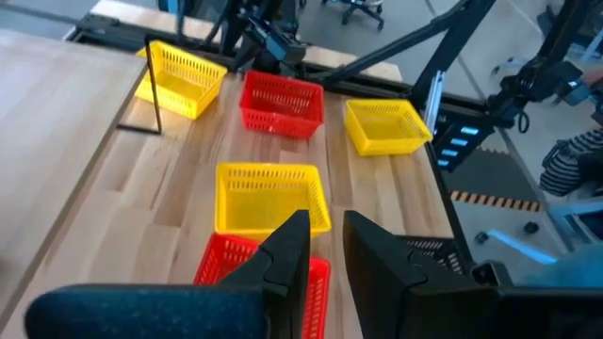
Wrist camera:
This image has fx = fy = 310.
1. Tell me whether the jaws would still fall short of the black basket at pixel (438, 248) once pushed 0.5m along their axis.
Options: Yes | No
No
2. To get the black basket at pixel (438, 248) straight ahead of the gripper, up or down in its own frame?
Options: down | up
down
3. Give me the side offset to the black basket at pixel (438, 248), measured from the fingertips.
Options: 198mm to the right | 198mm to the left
198mm to the right
